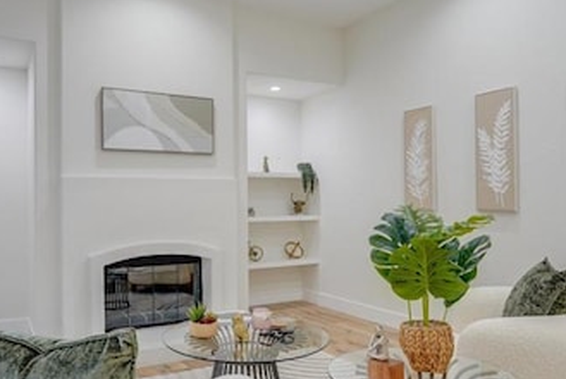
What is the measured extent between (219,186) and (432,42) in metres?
2.18

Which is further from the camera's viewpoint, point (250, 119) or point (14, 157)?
point (250, 119)

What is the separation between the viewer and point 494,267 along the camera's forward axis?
3858mm

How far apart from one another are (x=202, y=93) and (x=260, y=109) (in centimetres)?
158

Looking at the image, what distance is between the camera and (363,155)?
197 inches

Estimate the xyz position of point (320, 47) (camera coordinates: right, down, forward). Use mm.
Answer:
(342, -1449, 5076)

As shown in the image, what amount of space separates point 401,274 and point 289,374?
6.37ft

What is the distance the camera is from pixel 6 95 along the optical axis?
4110 millimetres

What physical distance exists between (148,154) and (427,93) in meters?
2.43

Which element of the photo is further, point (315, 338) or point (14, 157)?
point (14, 157)

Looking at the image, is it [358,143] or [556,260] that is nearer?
[556,260]

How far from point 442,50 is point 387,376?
3.27 metres

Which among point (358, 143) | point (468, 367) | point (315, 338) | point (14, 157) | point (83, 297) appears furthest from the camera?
point (358, 143)

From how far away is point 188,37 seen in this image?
160 inches

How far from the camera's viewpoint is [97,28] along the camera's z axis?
3.64 metres

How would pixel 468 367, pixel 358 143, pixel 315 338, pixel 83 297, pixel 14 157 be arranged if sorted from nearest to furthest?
pixel 468 367, pixel 315 338, pixel 83 297, pixel 14 157, pixel 358 143

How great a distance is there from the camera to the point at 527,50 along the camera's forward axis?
3695mm

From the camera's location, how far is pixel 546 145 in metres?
3.56

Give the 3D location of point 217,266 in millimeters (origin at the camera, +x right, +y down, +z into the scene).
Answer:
(-580, 653, 4044)

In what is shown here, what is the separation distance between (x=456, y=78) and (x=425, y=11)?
2.30 feet

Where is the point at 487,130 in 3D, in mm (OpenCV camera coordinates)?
(1488, -440, 3895)

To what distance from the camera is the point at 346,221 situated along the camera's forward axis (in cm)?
515

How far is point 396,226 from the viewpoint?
176 cm
